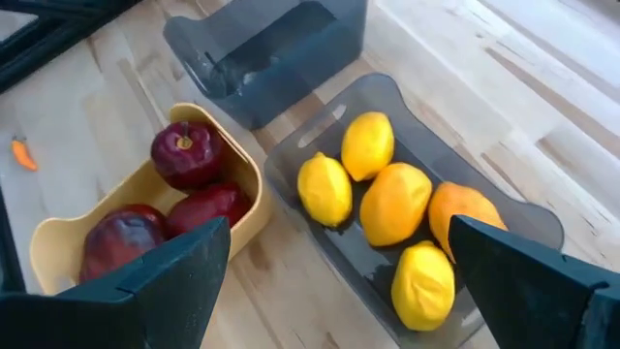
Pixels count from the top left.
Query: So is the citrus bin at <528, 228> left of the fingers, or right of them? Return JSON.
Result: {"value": "right"}
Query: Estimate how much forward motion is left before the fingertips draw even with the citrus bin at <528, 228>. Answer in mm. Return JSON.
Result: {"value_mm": 104}
